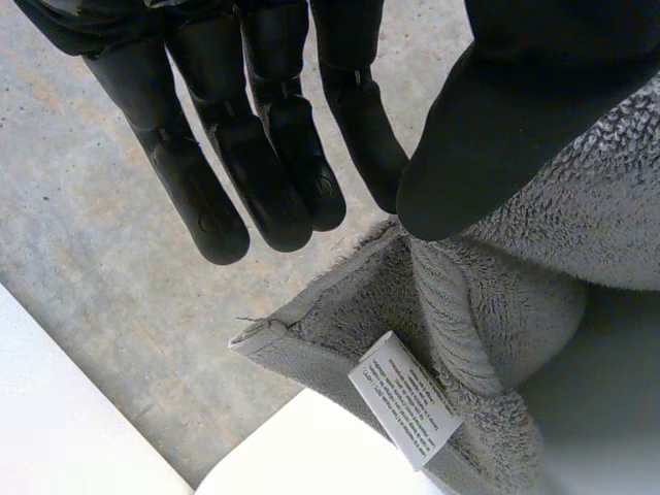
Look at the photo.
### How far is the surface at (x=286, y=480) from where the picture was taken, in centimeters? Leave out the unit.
43

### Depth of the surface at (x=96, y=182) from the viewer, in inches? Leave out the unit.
23

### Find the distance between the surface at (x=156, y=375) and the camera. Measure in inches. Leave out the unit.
24

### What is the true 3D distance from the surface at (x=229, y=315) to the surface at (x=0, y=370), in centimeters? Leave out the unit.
29

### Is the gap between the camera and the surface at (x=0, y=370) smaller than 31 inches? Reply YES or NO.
YES

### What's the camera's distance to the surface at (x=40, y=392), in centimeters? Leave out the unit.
52

